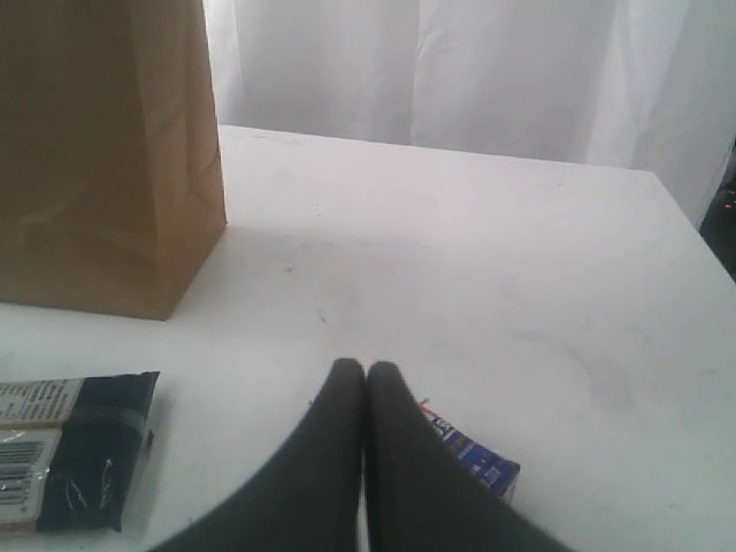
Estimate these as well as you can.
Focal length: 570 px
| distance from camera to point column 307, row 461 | 0.078 metres |
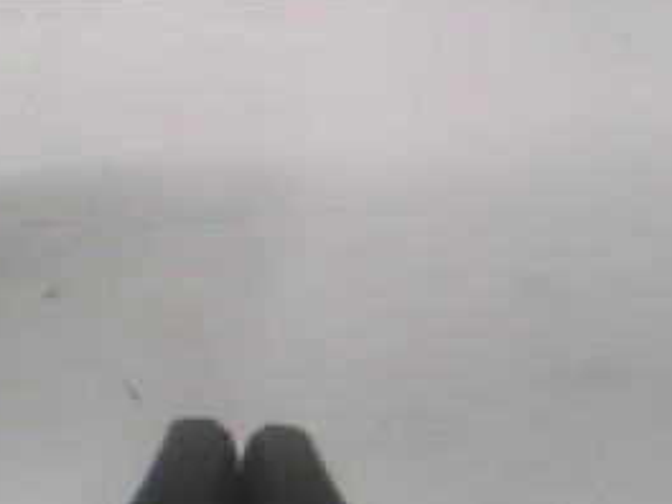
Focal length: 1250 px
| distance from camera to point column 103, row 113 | 0.601 metres |
